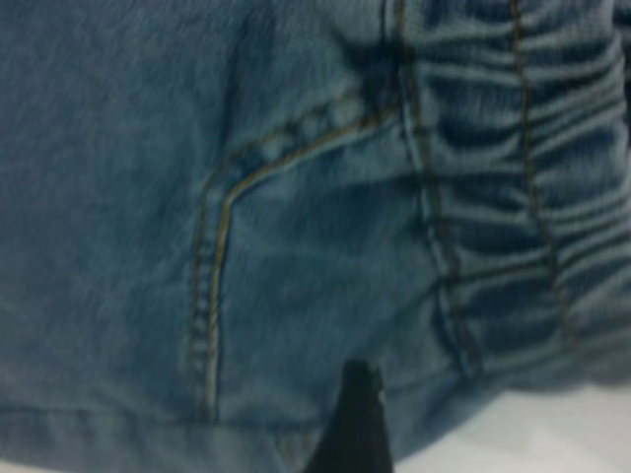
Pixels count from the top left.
distance camera the point at (619, 316)
Round it.
Answer:
about 12 centimetres
Compute the norm of the vector from the point at (553, 36) to the point at (310, 39). Round it.
Answer:
about 5 centimetres
Which is further off, the point at (496, 66) or the point at (124, 332)?
Answer:
the point at (124, 332)
What's the depth to the point at (147, 116)? Round it.
Answer:
about 16 centimetres
Report the point-to-point distance between the point at (619, 316) and the point at (124, 332). Round it.
Answer:
about 14 centimetres
Which is farther out, the point at (553, 36) or the point at (504, 393)?
Answer:
the point at (504, 393)
The point at (504, 393) from the point at (496, 66), distance? Round it.
Answer:
about 8 centimetres
